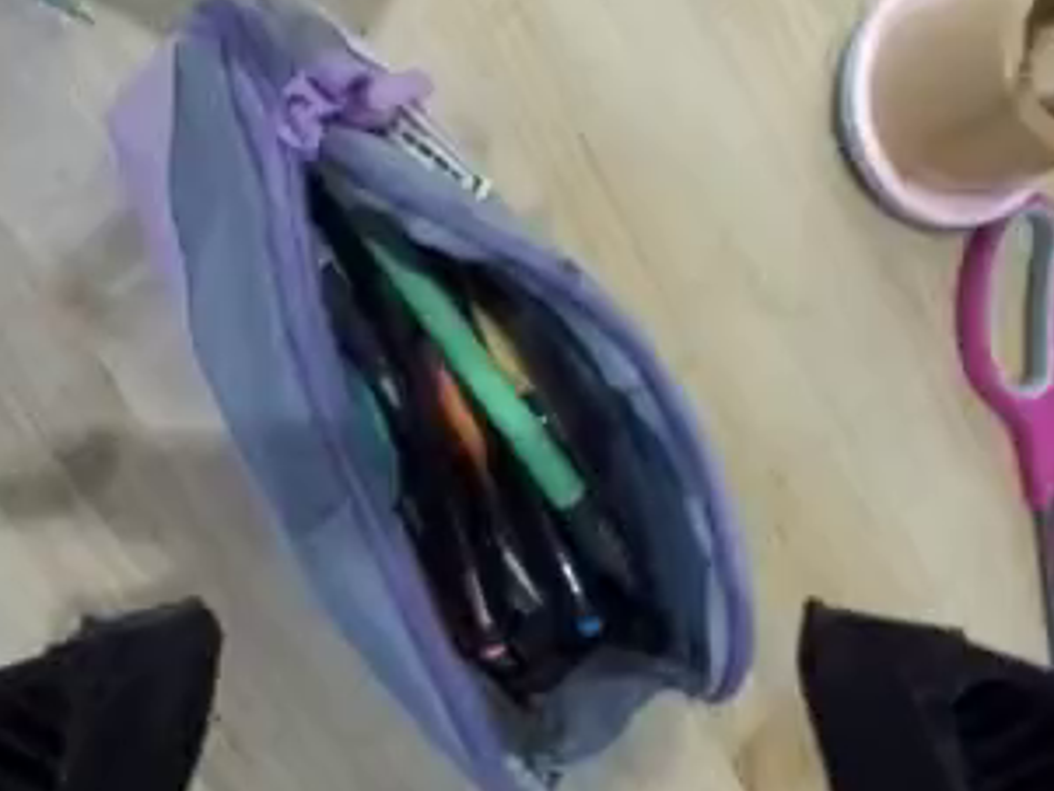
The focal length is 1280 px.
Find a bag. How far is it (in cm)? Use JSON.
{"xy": [285, 397], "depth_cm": 27.9}
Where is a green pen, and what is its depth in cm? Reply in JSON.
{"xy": [481, 369], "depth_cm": 33.6}
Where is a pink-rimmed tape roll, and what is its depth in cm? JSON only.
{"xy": [985, 89], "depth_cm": 35.4}
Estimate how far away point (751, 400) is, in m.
0.411
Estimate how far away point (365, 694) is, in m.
0.385
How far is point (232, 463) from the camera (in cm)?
36.7
